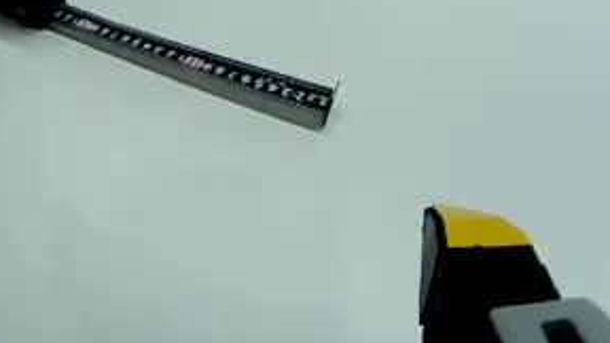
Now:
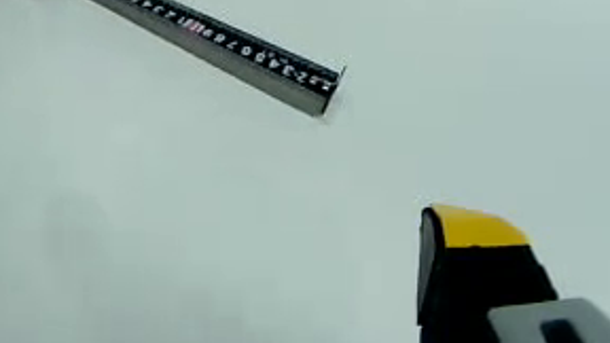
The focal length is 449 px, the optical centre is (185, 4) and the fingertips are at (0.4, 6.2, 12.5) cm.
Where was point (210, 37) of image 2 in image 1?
[210, 70]
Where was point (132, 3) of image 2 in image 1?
[133, 47]
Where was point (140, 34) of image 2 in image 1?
[143, 75]
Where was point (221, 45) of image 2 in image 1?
[221, 77]
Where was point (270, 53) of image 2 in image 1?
[267, 79]
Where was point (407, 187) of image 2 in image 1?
[408, 190]
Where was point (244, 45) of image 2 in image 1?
[243, 74]
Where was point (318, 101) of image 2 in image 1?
[317, 116]
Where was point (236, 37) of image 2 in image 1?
[234, 67]
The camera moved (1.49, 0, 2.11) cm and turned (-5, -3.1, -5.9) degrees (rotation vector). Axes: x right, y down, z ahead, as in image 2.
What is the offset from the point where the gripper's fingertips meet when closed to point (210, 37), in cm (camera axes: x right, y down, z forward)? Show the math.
In image 1: (210, 70)
Lens distortion: small
Without the rotation = (210, 70) rotated by (5, 3.1, 5.9) degrees = (229, 34)
Shift in x = 229 - 210 = 19 px
Pixels from centre = 229 - 185 = 44 px
Depth = (focal length · move right - pixels from centre · move ahead) / shift = (449 · 1.49 - 44 · 2.11) / 19 = (669.01 - 92.84) / 19 = 576.17 / 19 = 30.3 cm
Right of the camera = (x - centre x) · depth / focal length = (210 - 185) · 30.3 / 449 = 1.7 cm
Down from the camera = (y - centre y) · depth / focal length = (37 - 4) · 30.3 / 449 = 2.2 cm
From the fingertips = (right, down, depth) - fingertips = (1.7, 2.2, 30.3) - (0.4, 6.2, 12.5) = (1.3, -4.0, 17.8) cm
Would the fingertips close on that exact spot? no
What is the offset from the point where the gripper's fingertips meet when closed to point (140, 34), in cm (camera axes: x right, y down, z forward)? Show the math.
In image 1: (143, 75)
Lens distortion: small
Without the rotation = (143, 75) rotated by (5, 3.1, 5.9) degrees = (163, 32)
Shift in x = 163 - 140 = 23 px
Pixels from centre = 163 - 185 = -22 px
Depth = (focal length · move right - pixels from centre · move ahead) / shift = (449 · 1.49 - (-22) · 2.11) / 23 = (669.01 - (-46.42)) / 23 = 715.43 / 23 = 31.1 cm
Right of the camera = (x - centre x) · depth / focal length = (140 - 185) · 31.1 / 449 = -3.1 cm
Down from the camera = (y - centre y) · depth / focal length = (34 - 4) · 31.1 / 449 = 2.1 cm
From the fingertips = (right, down, depth) - fingertips = (-3.1, 2.1, 31.1) - (0.4, 6.2, 12.5) = (-3.5, -4.1, 18.6) cm
Would the fingertips close on that exact spot? no
